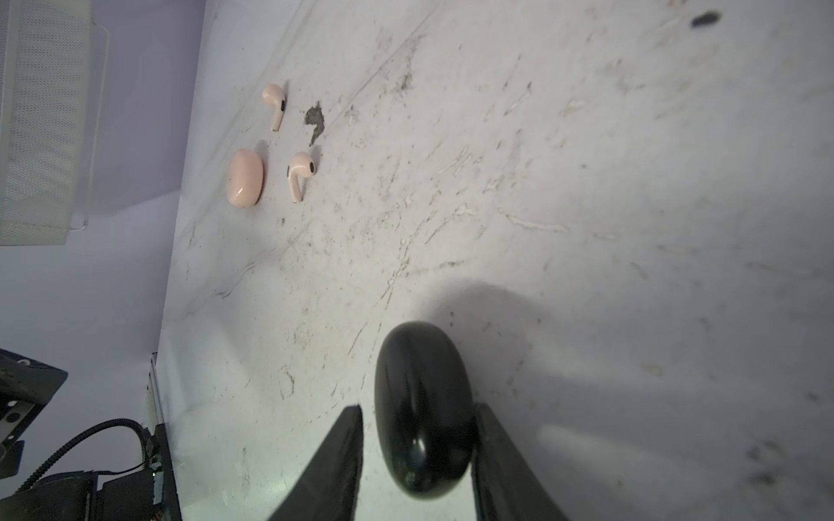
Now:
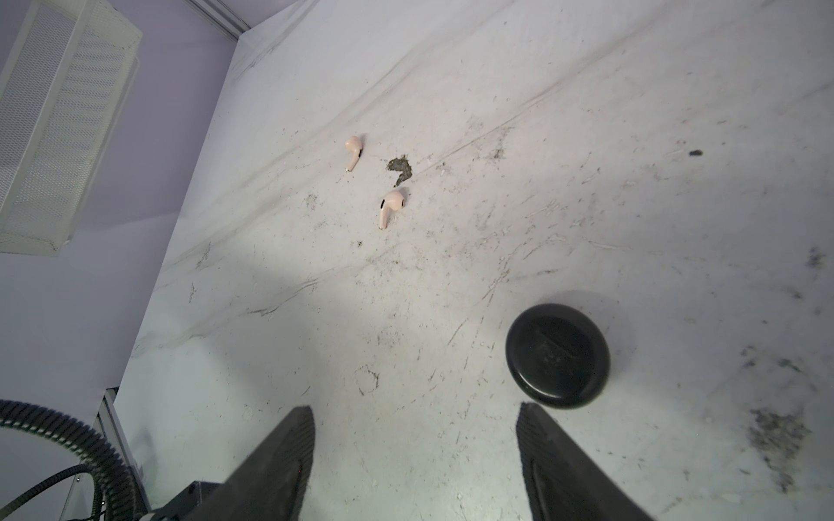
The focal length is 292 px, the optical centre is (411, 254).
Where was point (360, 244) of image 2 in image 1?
[283, 221]
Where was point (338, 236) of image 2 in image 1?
[268, 212]
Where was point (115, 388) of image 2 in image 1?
[155, 353]
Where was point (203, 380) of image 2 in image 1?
[193, 357]
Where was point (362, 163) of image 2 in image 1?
[285, 118]
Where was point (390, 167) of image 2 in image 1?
[307, 120]
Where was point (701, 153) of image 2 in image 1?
[718, 16]
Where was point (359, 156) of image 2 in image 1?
[282, 110]
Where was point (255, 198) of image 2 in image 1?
[218, 170]
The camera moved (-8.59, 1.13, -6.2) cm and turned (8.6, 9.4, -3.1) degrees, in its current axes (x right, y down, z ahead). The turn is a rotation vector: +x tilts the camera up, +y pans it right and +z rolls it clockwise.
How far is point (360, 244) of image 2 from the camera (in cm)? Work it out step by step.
In image 1: (283, 221)
Lens distortion: small
With the camera's turn undone = (283, 221) rotated by (-8.6, -9.4, 3.1) degrees = (223, 255)
Parallax in x = 223 - 360 = -137 px
Pixels from centre = 223 - 411 = -188 px
Depth = (focal length · move right - pixels from centre · move ahead) / parallax = (292 · (-8.59) - (-188) · (-6.2)) / (-137) = (-2508.28 - 1165.6) / (-137) = -3673.88 / (-137) = 26.8 cm
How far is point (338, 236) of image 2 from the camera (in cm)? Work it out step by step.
In image 1: (268, 212)
Lens distortion: small
With the camera's turn undone = (268, 212) rotated by (-8.6, -9.4, 3.1) degrees = (207, 245)
Parallax in x = 207 - 338 = -131 px
Pixels from centre = 207 - 411 = -204 px
Depth = (focal length · move right - pixels from centre · move ahead) / parallax = (292 · (-8.59) - (-204) · (-6.2)) / (-131) = (-2508.28 - 1264.8) / (-131) = -3773.08 / (-131) = 28.8 cm
